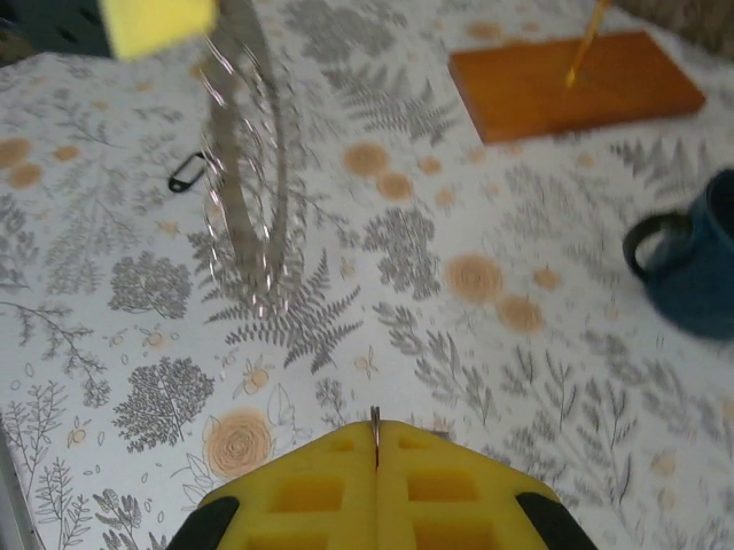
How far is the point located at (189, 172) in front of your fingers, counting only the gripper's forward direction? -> 32.3 cm
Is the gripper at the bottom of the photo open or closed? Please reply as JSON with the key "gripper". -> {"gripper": "closed"}
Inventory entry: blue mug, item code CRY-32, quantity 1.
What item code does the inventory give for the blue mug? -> CRY-32
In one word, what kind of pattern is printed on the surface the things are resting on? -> Botanical
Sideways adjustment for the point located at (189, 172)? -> 15.7 cm to the left
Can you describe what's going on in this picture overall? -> A yellow gripper reaches in from the bottom over a white surface printed with grey plants and orange flowers. A clear, shiny object with a ridged edge and a small black clip-like item lie towards the left, and a dark blue mug stands at the right. At the back there is an orange-brown rectangular block with a thin yellow stick rising from it.
